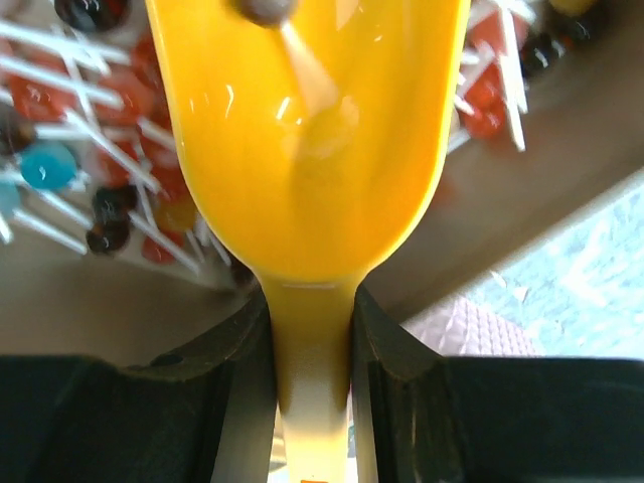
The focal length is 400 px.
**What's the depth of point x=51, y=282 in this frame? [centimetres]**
About 16.1 centimetres from the camera.

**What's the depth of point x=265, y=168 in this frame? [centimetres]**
About 10.2 centimetres from the camera.

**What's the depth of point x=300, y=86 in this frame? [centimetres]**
About 10.0 centimetres from the camera.

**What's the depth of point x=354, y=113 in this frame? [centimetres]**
About 10.1 centimetres from the camera.

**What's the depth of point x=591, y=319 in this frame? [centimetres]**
About 36.9 centimetres from the camera.

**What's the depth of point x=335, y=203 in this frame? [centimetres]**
About 10.3 centimetres from the camera.

